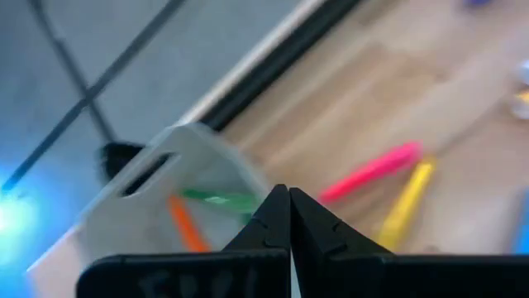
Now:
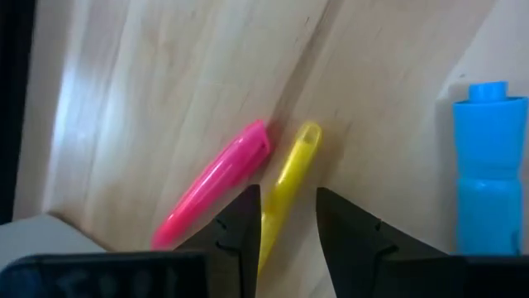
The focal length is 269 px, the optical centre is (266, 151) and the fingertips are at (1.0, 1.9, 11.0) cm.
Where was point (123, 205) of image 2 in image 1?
[301, 168]
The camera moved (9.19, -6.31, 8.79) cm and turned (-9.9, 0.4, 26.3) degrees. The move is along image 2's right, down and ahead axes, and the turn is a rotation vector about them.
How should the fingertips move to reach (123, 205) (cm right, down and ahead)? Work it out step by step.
In image 1: (301, 168)
Lens distortion: small
With the camera's turn undone = (301, 168) rotated by (9.9, -0.4, -26.3) degrees = (293, 106)
Parallax in x = 293 - 123 = 170 px
Pixels from centre = 293 - 266 = 27 px
Depth = (focal length · move right - pixels from centre · move ahead) / parallax = (269 · 9.19 - 27 · 8.79) / 170 = (2472.11 - 237.33) / 170 = 2234.78 / 170 = 13.1 cm
Right of the camera ≈ -7.1 cm
Down from the camera ≈ 2.7 cm
From the fingertips = (right, down, depth) - fingertips = (-7.1, 2.7, 13.1) - (1.0, 1.9, 11.0) = (-8.1, 0.8, 2.1) cm
Is that point where the fingertips would close? no
